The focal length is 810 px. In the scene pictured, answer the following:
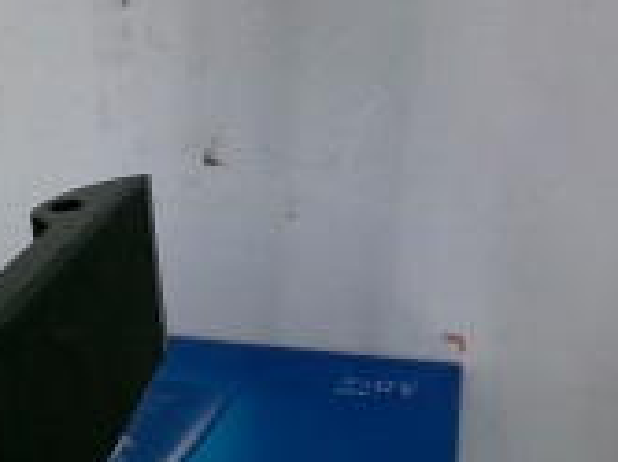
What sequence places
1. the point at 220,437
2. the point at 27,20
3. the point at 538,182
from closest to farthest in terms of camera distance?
the point at 220,437, the point at 538,182, the point at 27,20

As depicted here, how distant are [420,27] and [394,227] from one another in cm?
8.7

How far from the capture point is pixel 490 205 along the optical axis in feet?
1.122

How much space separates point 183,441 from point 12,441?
23.8cm

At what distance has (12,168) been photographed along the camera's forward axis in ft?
1.252

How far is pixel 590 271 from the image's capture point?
0.342 m

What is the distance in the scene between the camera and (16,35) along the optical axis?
0.362m

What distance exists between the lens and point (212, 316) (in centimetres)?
38.3

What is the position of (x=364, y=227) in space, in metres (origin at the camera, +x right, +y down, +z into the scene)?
(0.026, -0.002, 0.356)

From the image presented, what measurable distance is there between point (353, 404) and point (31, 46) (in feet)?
0.681

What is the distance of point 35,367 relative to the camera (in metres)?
0.080

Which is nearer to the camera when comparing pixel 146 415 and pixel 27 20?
pixel 146 415

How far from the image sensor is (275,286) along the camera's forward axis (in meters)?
0.373

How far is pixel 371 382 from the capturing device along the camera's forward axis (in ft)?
1.140

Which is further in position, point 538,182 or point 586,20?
point 538,182

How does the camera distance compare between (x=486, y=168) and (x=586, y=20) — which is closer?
(x=586, y=20)

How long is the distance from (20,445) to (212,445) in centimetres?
23.2

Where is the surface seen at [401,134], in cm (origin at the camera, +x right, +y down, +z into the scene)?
(4.0, -4.1, 34.1)

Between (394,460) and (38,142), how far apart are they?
21.2 centimetres

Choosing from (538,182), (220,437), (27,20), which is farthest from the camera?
(27,20)

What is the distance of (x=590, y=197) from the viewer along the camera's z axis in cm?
33.2

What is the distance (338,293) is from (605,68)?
6.00 inches

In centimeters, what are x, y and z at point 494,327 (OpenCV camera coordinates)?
(8.4, 4.3, 35.8)
